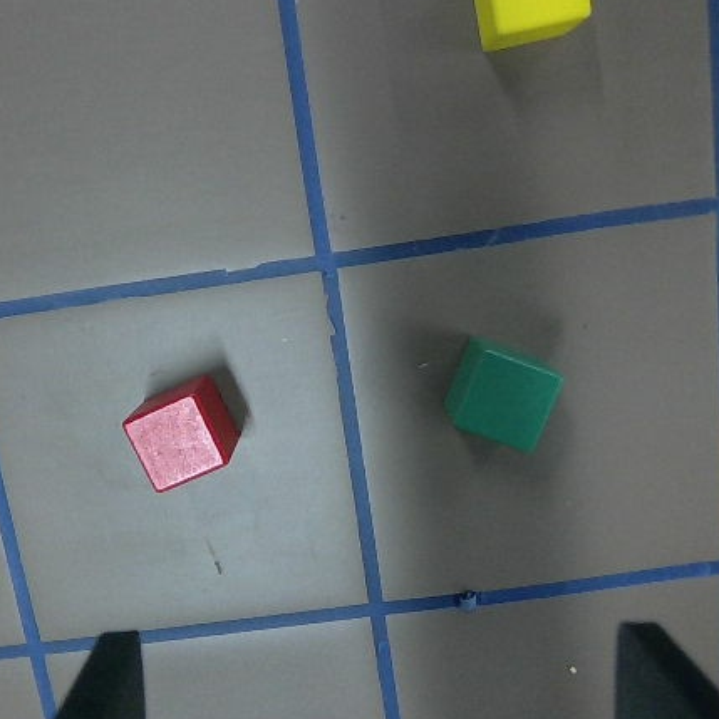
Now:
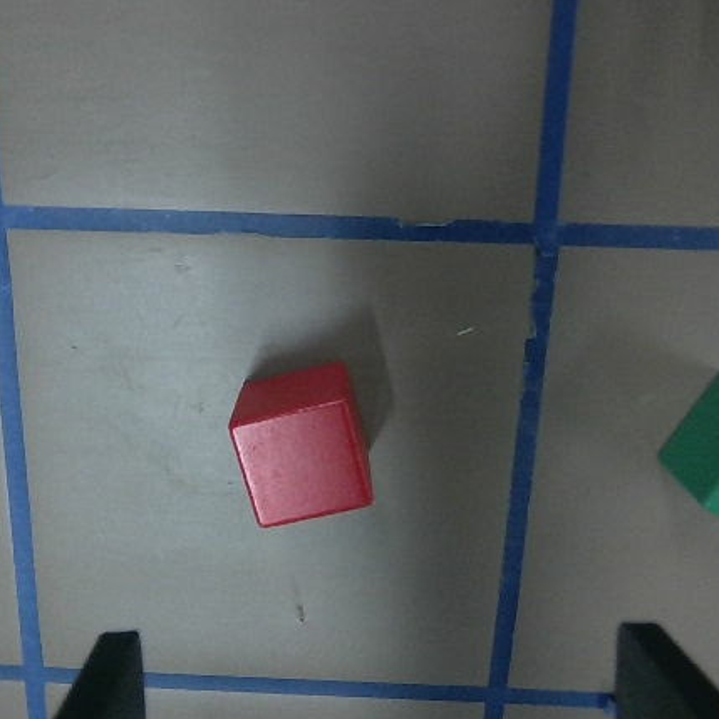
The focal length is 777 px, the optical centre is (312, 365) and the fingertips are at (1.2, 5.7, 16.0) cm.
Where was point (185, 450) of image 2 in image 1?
[111, 456]
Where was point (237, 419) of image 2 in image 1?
[128, 419]
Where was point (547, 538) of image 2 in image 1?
[381, 477]
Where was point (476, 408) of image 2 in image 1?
[307, 390]
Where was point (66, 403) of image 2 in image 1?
[24, 438]
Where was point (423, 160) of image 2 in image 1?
[231, 227]
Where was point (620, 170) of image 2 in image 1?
[365, 210]
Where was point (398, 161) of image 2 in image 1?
[214, 232]
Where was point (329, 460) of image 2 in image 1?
[193, 436]
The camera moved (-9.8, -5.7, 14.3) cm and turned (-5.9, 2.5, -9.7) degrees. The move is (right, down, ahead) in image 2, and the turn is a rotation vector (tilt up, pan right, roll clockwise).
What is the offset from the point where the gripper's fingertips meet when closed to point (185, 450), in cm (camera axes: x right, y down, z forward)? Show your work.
In image 1: (111, 456)
Lens distortion: small
With the camera's turn undone = (111, 456) rotated by (5.9, -2.5, 9.7) degrees = (70, 338)
Disparity in x = 70 − 185 = -115 px
Pixels from centre = 70 − 312 = -242 px
Depth = (focal length × move right − pixels from centre × move ahead) / disparity = (777 × (-9.8) − (-242) × 14.3) / (-115) = (-7614.6 − (-3460.6)) / (-115) = -4154 / (-115) = 36.1 cm
Right of the camera = (x − centre x) × depth / focal length = (185 − 312) × 36.1 / 777 = -5.9 cm
Down from the camera = (y − centre y) × depth / focal length = (450 − 365) × 36.1 / 777 = 3.9 cm
From the fingertips = (right, down, depth) − fingertips = (-5.9, 3.9, 36.1) − (1.2, 5.7, 16.0) = (-7.1, -1.8, 20.1) cm
Would the fingertips close on that exact spot? no
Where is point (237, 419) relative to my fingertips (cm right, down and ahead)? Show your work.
In image 1: (128, 419)
Lens distortion: small
With the camera's turn undone = (128, 419) rotated by (5.9, -2.5, 9.7) degrees = (92, 304)
Disparity in x = 92 − 237 = -145 px
Pixels from centre = 92 − 312 = -220 px
Depth = (focal length × move right − pixels from centre × move ahead) / disparity = (777 × (-9.8) − (-220) × 14.3) / (-145) = (-7614.6 − (-3146)) / (-145) = -4468.6 / (-145) = 30.8 cm
Right of the camera = (x − centre x) × depth / focal length = (237 − 312) × 30.8 / 777 = -3.0 cm
Down from the camera = (y − centre y) × depth / focal length = (419 − 365) × 30.8 / 777 = 2.1 cm
From the fingertips = (right, down, depth) − fingertips = (-3.0, 2.1, 30.8) − (1.2, 5.7, 16.0) = (-4.2, -3.6, 14.8) cm
Would the fingertips close on that exact spot? no
